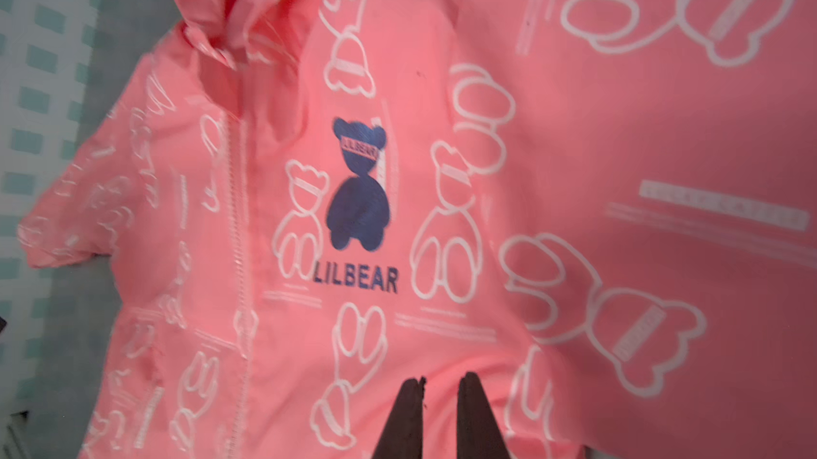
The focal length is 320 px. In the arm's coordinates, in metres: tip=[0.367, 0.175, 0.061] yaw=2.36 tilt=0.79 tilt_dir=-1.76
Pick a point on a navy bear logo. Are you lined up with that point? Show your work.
Navy bear logo: at (358, 210)
Spot straight below the gripper: (489, 372)
Gap right in the image ≈ -0.067 m
Gap up in the image ≈ 0.067 m
Image right, in the arm's axes = (cos(yaw), sin(yaw)) = (cos(2.36), sin(2.36)) = (-0.710, 0.704)
Image up, in the arm's axes = (-sin(yaw), cos(yaw)) = (-0.704, -0.710)
Move = gap right × image right + gap up × image up = -0.067 × (-0.710, 0.704) + 0.067 × (-0.704, -0.710) = (0.000, -0.095) m
Goal = tip + move = (0.367, 0.175) + (0.000, -0.095) = (0.367, 0.080) m
Length of the move = √(0.000² + (-0.095)²) = 0.095 m
Lined up (within 0.02 m)? 0.095 ≥ 0.02, so no
